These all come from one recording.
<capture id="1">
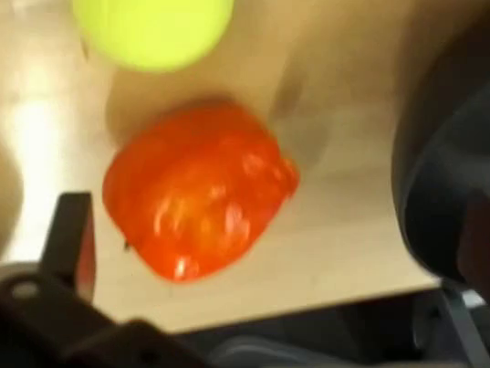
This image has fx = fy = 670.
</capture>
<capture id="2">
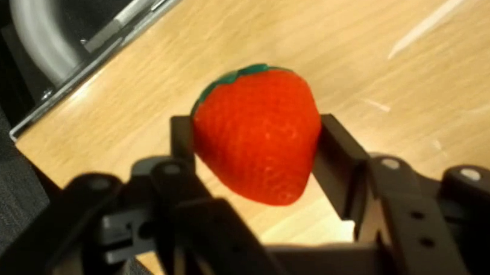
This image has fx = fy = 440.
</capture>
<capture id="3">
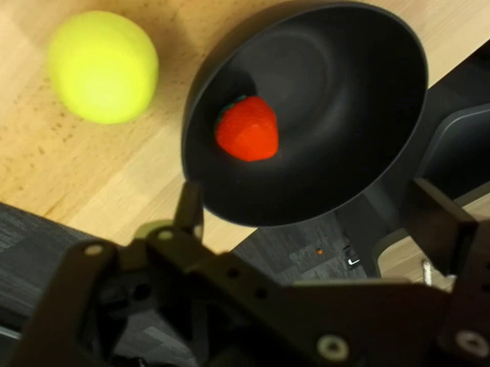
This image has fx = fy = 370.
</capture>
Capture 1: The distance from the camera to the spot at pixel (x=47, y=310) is 103 millimetres.
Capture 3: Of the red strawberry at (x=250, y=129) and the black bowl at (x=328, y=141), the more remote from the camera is the black bowl.
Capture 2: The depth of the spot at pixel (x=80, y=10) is 1023 millimetres.
